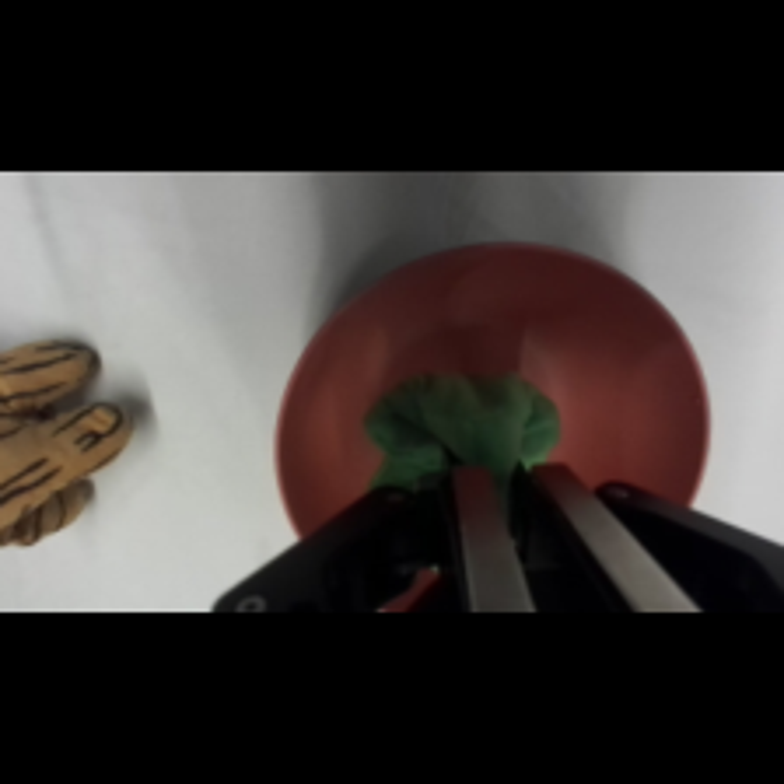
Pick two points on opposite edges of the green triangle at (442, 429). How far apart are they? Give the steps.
Real span: about 6.7 cm
Edges: (370, 436), (558, 420)
Span in the image = sqrt((558 - 370)^2 + (436 - 420)^2) = 189 px
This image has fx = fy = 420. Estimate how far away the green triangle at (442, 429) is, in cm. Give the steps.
Depth = focal length * real span / span in the image = 420 * 6.7 / 189 = 14.9 cm
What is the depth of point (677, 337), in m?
0.160
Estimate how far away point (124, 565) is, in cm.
26.1
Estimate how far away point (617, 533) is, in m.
0.085
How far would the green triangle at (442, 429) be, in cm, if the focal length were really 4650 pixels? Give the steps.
Depth = focal length * real span / span in the image = 4650 * 6.7 / 189 = 164.8 cm
